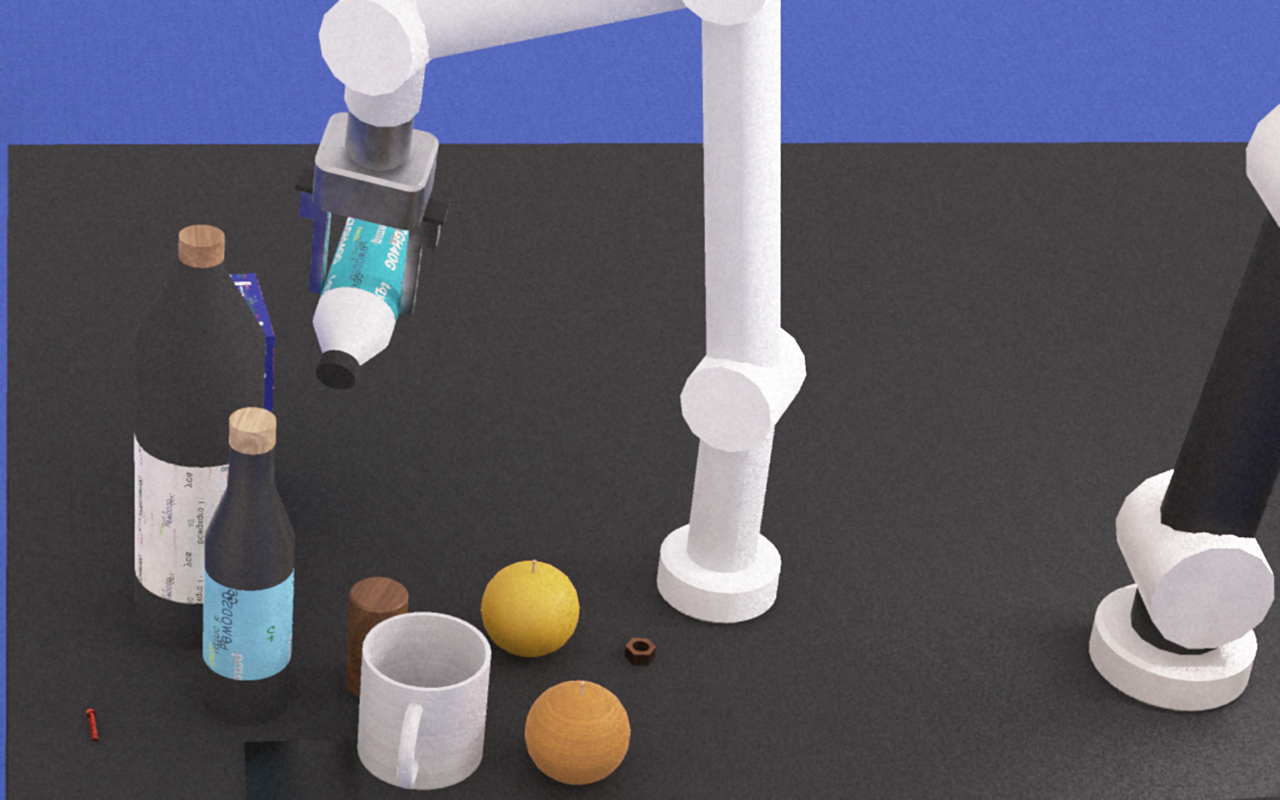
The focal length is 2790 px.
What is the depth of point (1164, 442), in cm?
233.9
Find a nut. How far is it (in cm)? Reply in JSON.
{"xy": [640, 651], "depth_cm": 202.6}
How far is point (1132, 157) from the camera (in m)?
2.79
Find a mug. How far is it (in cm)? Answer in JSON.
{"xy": [418, 718], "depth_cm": 182.5}
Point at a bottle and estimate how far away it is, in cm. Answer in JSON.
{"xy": [248, 583], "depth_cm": 185.0}
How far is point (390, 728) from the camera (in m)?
1.85
